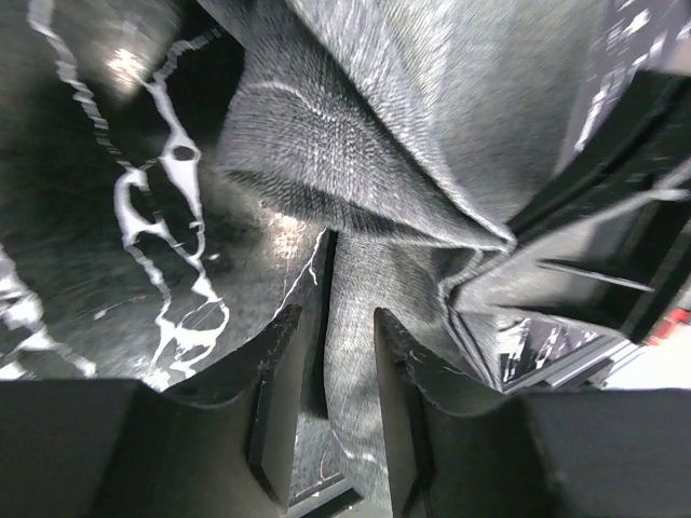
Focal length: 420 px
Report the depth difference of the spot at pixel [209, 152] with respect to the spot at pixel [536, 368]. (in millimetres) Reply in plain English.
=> Depth difference is -275 millimetres.
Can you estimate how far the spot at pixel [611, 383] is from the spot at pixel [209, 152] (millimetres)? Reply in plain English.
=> Around 691 millimetres.
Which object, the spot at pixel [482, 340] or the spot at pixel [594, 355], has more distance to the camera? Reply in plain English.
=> That would be the spot at pixel [594, 355].
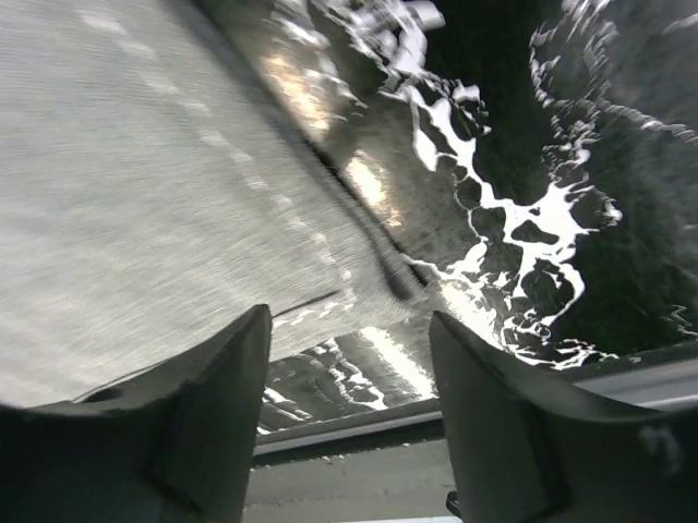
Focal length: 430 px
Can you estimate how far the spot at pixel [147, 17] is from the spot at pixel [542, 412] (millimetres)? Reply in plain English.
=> Around 155 millimetres.
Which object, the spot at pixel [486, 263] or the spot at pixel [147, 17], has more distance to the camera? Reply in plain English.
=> That would be the spot at pixel [486, 263].
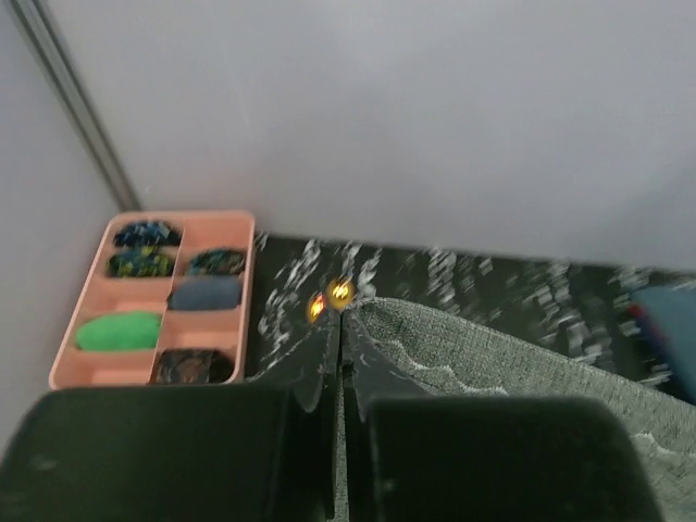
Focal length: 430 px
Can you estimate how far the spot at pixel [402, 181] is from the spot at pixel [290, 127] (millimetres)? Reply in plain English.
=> Around 189 millimetres.
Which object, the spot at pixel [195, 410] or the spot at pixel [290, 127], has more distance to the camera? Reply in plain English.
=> That would be the spot at pixel [290, 127].
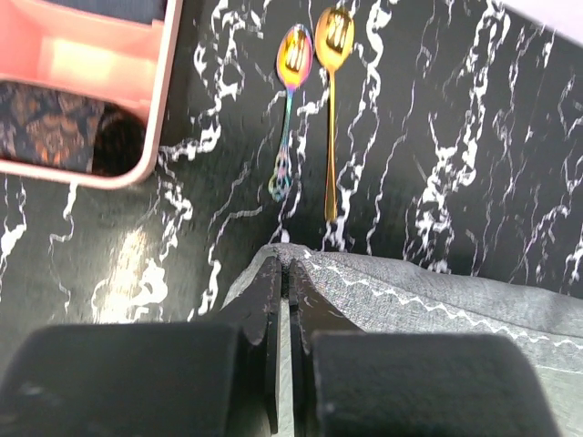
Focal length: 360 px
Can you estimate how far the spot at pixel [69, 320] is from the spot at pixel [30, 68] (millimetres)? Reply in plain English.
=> Around 217 millimetres.
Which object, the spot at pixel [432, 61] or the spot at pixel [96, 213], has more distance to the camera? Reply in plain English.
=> That would be the spot at pixel [432, 61].
